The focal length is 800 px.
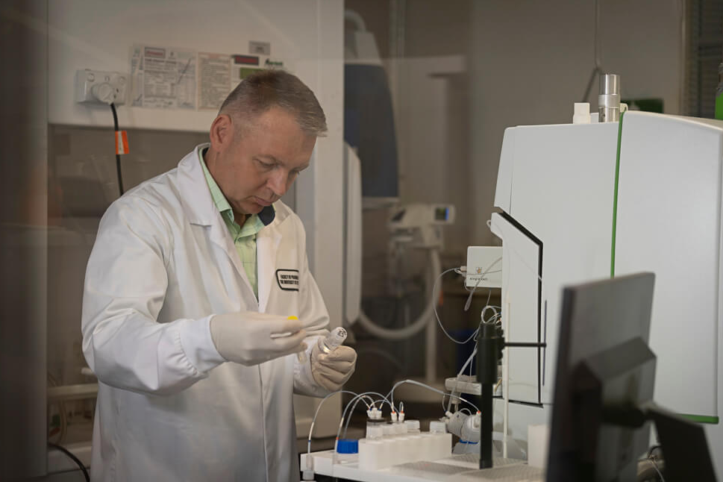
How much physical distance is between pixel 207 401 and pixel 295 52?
139cm

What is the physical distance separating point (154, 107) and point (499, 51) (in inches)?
77.6

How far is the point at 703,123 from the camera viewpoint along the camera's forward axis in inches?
52.7

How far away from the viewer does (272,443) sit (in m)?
1.79

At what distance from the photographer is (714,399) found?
131cm

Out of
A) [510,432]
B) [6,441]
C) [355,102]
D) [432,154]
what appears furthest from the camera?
[432,154]

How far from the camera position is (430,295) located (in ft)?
12.4

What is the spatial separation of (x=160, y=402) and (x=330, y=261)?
1.15 meters

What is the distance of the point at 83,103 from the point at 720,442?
6.04 feet

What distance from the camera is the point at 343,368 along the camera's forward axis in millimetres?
1754

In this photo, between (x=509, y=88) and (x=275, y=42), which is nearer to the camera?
(x=275, y=42)

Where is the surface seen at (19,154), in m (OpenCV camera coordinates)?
(-0.48, -0.12, 1.13)

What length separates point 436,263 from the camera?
366 cm

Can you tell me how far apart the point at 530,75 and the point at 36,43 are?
9.24 ft

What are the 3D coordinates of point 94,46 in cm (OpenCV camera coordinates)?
(-77, -56, 230)

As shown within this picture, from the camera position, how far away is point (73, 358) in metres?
2.31

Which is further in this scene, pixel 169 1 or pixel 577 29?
pixel 577 29

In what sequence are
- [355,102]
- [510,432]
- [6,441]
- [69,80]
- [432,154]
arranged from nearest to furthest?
[6,441]
[510,432]
[69,80]
[355,102]
[432,154]

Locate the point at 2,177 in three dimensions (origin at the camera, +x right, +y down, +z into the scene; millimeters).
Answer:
(-496, -87, 1105)

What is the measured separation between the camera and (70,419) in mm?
2300

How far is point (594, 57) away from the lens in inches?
136

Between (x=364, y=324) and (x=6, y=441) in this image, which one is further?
(x=364, y=324)

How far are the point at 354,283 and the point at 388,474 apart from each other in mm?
1732
